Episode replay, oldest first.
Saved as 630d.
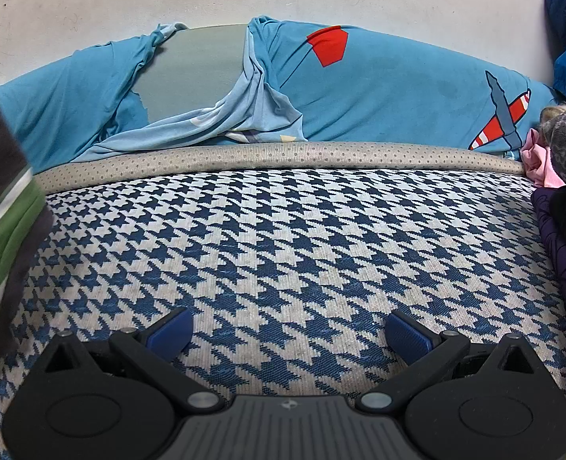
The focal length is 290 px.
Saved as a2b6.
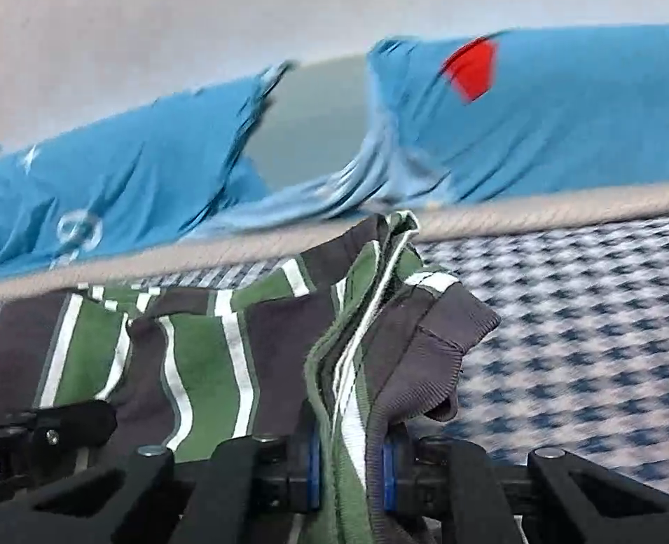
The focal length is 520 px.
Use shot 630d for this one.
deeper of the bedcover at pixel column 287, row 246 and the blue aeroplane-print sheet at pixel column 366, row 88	blue aeroplane-print sheet
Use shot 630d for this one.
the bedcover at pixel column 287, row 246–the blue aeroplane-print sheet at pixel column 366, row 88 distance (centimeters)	24.5
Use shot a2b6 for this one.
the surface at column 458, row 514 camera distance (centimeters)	6.8
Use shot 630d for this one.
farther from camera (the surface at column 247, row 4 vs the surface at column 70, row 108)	surface at column 247, row 4
